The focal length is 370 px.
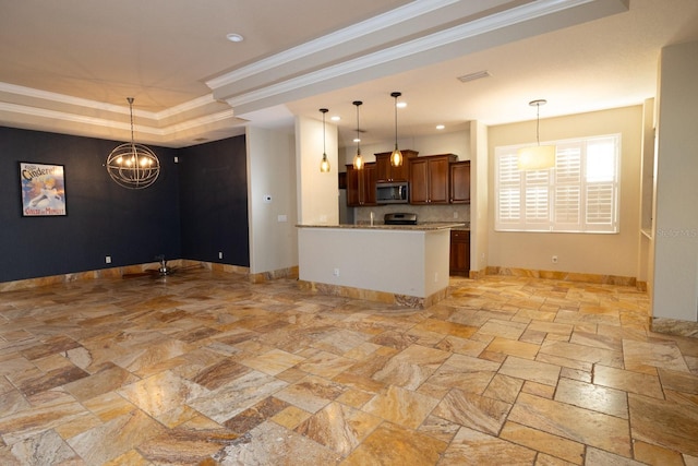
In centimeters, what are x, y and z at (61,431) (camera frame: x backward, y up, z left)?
(-226, -123, 177)

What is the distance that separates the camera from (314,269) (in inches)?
236

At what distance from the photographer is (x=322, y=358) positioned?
330 centimetres

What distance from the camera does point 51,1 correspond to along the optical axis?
344 cm

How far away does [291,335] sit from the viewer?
3.89m

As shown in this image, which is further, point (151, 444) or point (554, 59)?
point (554, 59)

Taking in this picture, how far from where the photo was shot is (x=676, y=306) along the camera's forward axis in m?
3.81

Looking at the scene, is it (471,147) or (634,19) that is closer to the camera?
(634,19)

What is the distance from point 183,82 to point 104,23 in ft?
5.94

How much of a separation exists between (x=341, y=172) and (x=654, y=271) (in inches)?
253

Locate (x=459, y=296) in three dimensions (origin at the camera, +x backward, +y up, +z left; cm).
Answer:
(-547, -95, -166)

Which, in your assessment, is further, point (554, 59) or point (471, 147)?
point (471, 147)

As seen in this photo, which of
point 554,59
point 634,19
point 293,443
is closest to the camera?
point 293,443

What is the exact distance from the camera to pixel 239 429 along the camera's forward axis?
2.26m

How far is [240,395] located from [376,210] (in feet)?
21.1

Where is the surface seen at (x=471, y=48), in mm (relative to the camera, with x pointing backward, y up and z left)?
(-3643, 1835, -1222)

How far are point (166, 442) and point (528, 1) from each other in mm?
4318

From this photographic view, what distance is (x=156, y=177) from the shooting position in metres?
7.92

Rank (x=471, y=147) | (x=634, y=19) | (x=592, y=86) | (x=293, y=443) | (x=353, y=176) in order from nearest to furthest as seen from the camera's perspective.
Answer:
(x=293, y=443)
(x=634, y=19)
(x=592, y=86)
(x=471, y=147)
(x=353, y=176)

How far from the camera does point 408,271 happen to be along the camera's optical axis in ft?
16.2

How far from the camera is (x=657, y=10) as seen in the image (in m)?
3.02

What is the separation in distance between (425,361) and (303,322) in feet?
5.49

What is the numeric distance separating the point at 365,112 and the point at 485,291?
11.1ft
